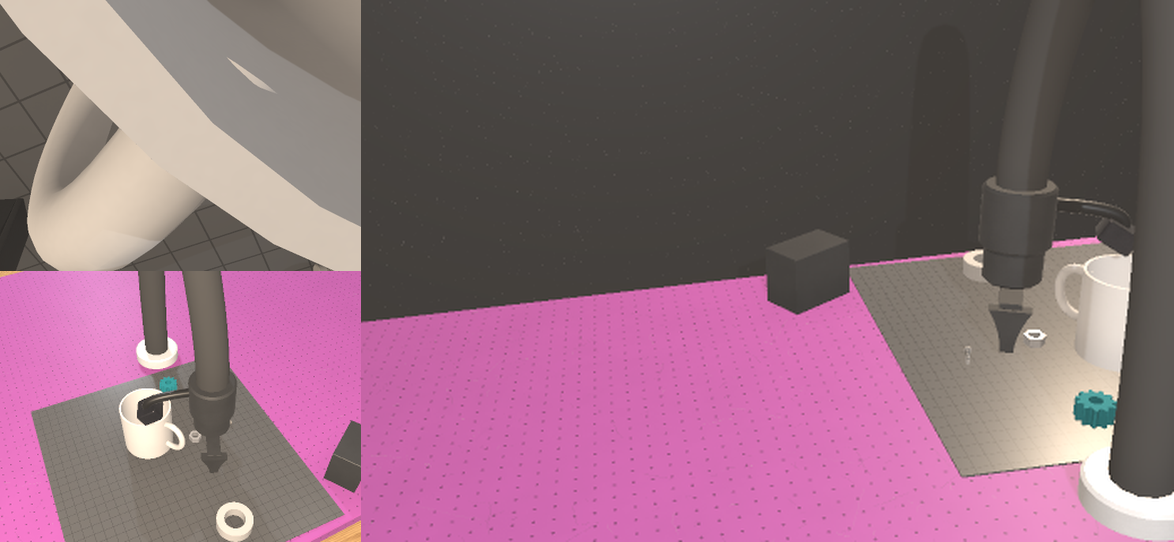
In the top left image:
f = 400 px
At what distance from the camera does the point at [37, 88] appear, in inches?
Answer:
4.3 inches
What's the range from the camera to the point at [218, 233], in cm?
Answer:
14.7 centimetres
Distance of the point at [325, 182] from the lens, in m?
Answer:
0.022 metres
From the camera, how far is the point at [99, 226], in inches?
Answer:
1.3 inches
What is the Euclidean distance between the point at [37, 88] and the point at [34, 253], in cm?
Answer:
6.8 centimetres
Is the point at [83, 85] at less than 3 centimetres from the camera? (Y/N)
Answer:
Y
